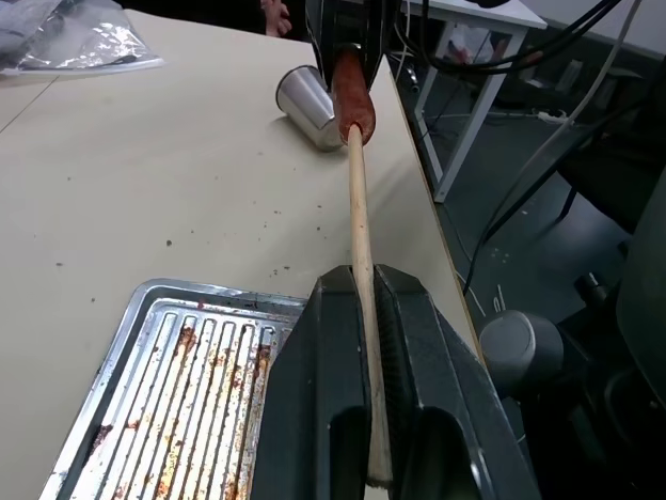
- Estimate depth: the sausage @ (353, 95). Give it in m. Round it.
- 0.15 meters
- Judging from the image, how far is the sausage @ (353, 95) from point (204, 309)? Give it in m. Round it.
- 0.16 meters
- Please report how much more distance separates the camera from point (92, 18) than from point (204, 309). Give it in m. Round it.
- 0.21 meters
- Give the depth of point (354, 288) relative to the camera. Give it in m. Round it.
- 0.08 meters
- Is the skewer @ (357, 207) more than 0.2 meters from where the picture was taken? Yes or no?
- no
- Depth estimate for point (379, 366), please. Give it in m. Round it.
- 0.07 meters
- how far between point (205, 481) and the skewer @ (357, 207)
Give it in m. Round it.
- 0.16 meters
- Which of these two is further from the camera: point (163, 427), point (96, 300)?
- point (96, 300)
